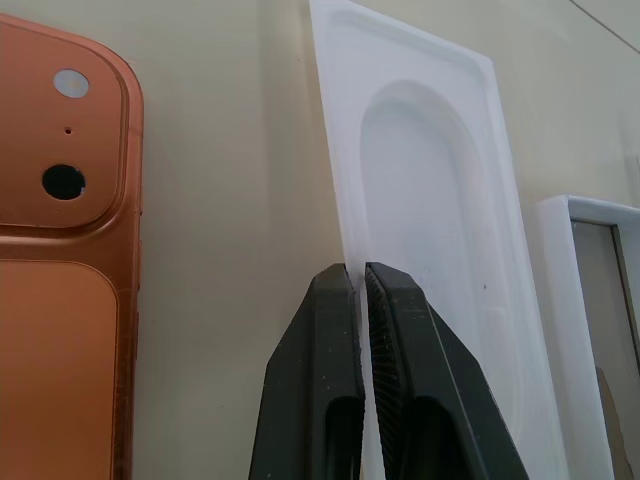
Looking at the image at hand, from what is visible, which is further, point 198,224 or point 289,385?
point 198,224

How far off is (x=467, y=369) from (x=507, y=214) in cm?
10.9

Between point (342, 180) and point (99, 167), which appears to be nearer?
point (99, 167)

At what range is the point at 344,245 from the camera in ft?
0.354

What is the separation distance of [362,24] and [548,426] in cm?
15.9

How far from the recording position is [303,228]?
11.4 cm

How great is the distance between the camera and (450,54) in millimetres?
153

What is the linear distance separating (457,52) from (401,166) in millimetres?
62

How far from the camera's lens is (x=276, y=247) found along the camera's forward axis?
11.0cm

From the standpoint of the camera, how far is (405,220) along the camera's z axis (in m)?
0.130

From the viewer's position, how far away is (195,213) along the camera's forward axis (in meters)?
0.101

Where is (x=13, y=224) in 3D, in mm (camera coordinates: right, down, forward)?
(-57, -3, 72)

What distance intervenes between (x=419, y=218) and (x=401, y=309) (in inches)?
2.69

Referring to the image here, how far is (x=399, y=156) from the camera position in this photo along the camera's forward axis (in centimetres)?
13.3

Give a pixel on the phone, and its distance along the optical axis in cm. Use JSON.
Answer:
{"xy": [60, 251], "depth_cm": 7.6}

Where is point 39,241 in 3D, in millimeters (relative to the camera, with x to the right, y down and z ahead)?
(-54, 0, 74)

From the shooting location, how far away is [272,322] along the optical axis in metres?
0.106
